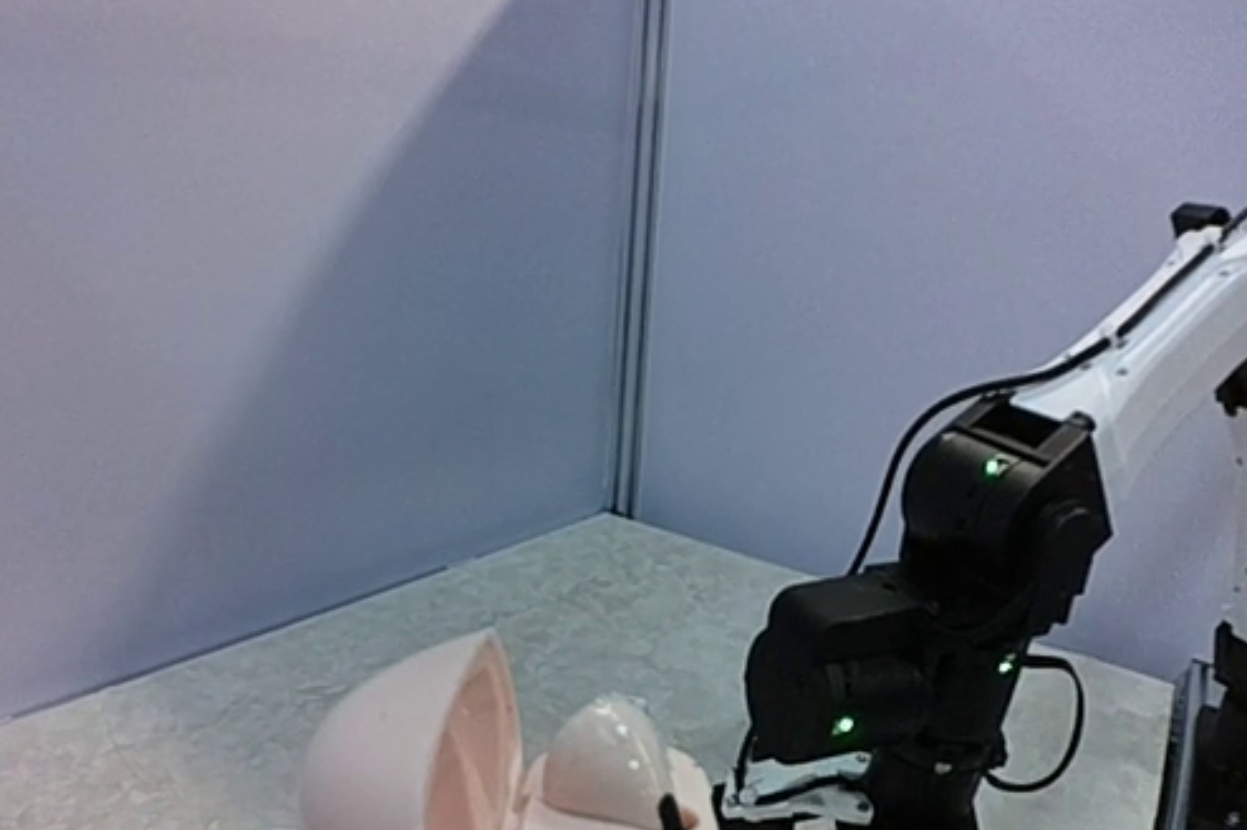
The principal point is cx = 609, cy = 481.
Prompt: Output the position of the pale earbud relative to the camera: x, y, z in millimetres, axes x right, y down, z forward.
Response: 0, 29, 83

